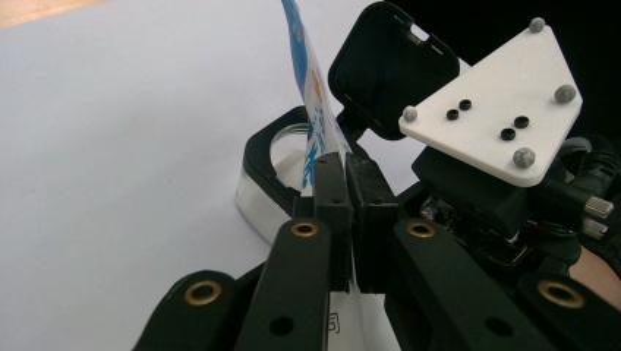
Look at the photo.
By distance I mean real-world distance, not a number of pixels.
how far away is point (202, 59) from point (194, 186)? Approximately 155 mm.
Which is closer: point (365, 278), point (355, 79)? Point (365, 278) is closest.
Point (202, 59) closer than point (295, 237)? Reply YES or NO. NO
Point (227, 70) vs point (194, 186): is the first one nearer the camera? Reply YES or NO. NO
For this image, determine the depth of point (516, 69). I'd estimate 137 mm.
